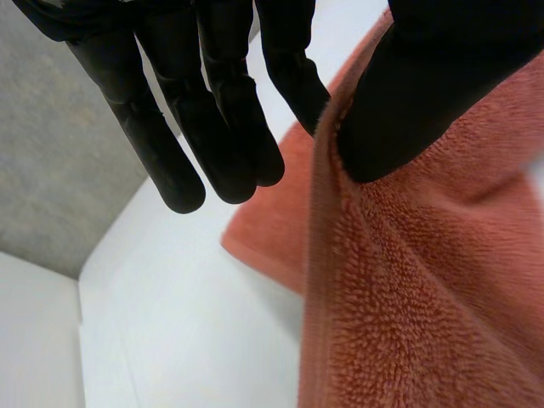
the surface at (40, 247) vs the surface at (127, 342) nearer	surface at (127, 342)
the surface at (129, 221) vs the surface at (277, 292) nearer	surface at (277, 292)
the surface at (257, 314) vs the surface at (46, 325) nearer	surface at (257, 314)
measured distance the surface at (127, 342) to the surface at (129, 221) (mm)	260
